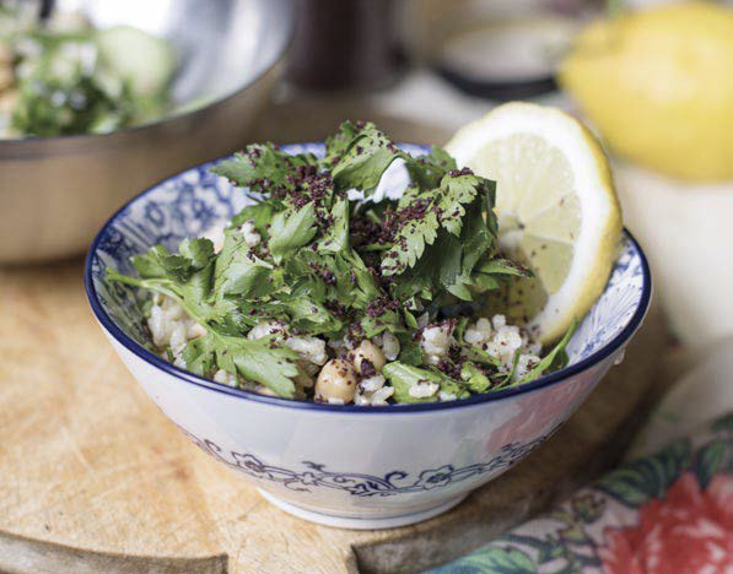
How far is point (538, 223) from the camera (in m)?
0.342
